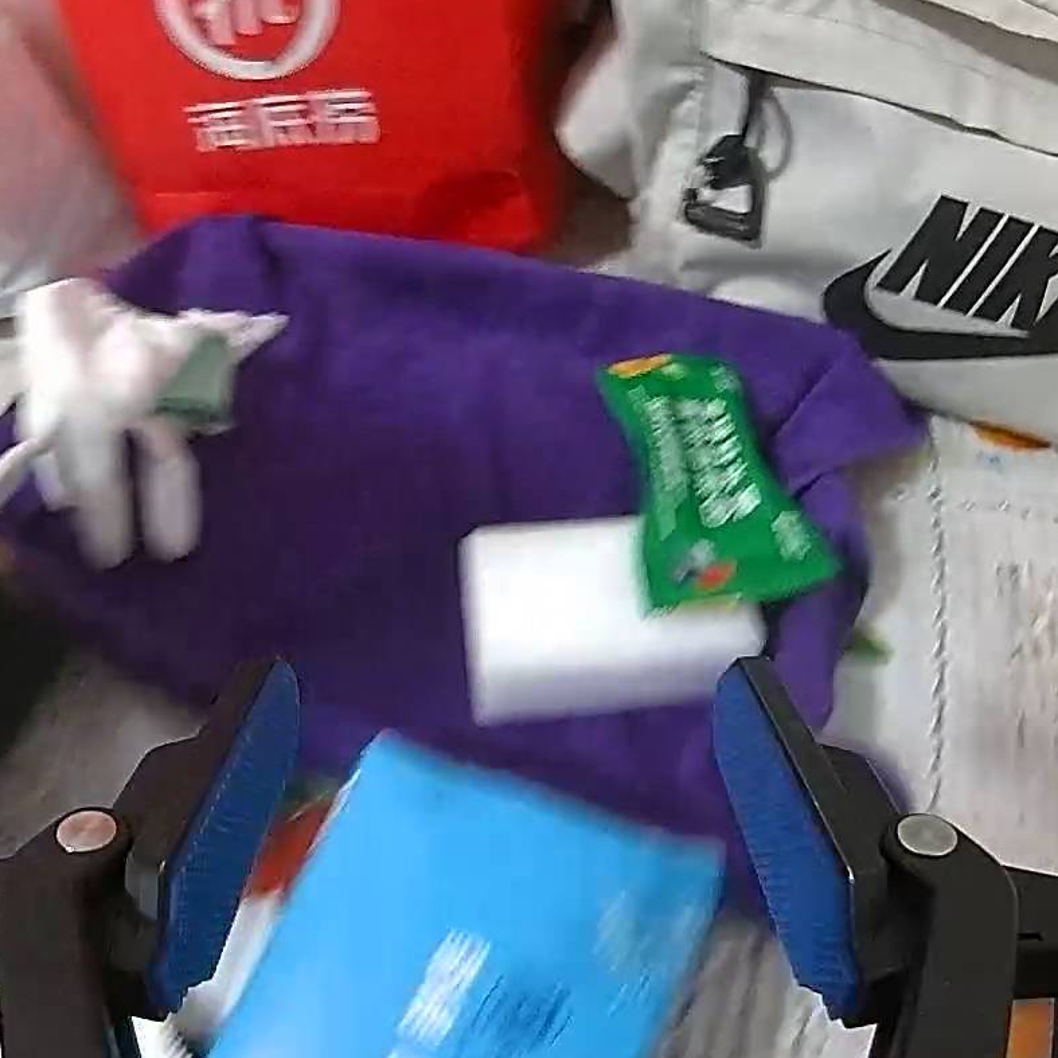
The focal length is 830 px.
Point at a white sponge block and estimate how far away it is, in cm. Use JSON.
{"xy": [598, 620], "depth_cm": 22.5}
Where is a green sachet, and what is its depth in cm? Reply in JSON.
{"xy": [706, 485], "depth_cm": 25.4}
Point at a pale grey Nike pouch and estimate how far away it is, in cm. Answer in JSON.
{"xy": [975, 190], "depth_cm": 24.2}
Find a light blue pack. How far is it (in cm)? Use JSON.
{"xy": [451, 1010], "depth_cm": 14.0}
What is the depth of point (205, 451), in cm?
33.0
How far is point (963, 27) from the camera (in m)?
0.224
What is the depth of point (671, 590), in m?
0.228
